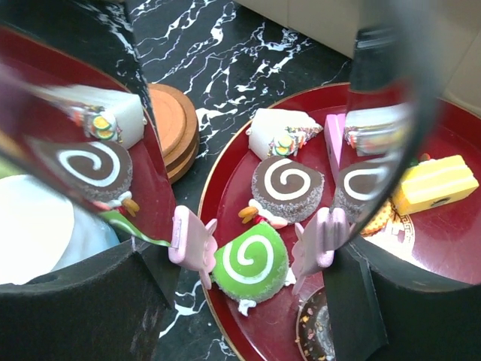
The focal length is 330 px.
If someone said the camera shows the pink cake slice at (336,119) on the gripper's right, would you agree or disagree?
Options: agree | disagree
agree
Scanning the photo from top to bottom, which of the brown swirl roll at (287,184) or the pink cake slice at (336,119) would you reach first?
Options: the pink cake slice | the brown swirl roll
the pink cake slice
